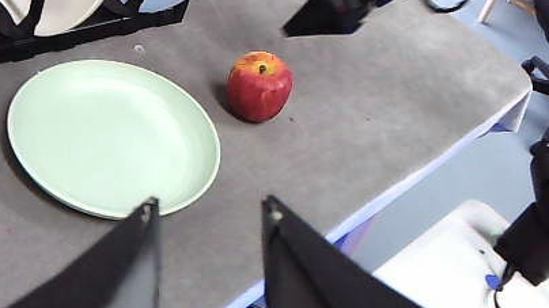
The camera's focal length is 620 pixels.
### If you cut the photo in half but wanted to keep the plate at (106, 133), which half would you throw away, right or left?
Options: right | left
right

### A snug case is made for the plate at (106, 133) and another for the apple at (260, 78). Which case should the gripper reach for to store the apple at (260, 78), the smaller box or the bigger box?
Options: the smaller box | the bigger box
the smaller box

### At the same range, which of the apple at (260, 78) or the plate at (106, 133) would return fewer points to a depth camera?
Options: the apple | the plate
the apple

